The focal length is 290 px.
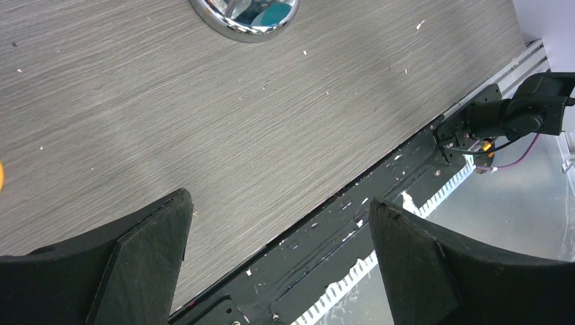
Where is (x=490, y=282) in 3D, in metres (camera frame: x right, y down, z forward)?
(0.043, 0.025, 0.062)

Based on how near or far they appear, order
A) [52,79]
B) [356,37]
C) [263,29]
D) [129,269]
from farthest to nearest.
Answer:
[356,37] > [263,29] > [52,79] > [129,269]

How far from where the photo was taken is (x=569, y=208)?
698 mm

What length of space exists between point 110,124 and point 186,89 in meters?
0.086

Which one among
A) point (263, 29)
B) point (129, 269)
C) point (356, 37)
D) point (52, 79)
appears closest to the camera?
point (129, 269)

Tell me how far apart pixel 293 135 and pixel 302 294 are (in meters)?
0.214

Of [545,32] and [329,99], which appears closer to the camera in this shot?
[329,99]

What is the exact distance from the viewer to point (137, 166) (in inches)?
12.25

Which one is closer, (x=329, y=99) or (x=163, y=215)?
(x=163, y=215)

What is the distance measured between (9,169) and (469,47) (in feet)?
2.282

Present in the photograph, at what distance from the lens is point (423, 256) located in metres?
0.091

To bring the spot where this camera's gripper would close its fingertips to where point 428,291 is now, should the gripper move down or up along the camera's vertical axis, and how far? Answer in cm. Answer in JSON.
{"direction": "down", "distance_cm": 2.0}

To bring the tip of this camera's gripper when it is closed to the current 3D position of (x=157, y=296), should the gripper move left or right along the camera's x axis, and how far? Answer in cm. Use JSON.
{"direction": "left", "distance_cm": 4.5}

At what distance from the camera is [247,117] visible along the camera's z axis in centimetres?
36.2

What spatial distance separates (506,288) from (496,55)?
0.686 meters

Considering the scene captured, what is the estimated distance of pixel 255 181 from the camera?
14.45 inches

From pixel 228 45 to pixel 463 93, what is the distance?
0.438 metres

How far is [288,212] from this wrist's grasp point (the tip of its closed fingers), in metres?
0.242

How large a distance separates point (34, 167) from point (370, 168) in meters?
0.407

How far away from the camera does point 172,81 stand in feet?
1.067

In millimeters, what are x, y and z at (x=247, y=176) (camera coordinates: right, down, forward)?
(-50, 16, 363)

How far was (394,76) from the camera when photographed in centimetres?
46.6

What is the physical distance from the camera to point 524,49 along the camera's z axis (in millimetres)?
624

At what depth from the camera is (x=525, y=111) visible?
42.5 cm

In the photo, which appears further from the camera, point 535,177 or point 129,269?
point 535,177

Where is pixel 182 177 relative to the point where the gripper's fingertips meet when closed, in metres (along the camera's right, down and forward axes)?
(-0.116, -0.003, 0.181)

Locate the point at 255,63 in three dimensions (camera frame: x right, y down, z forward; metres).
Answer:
(-0.040, -0.125, 0.366)
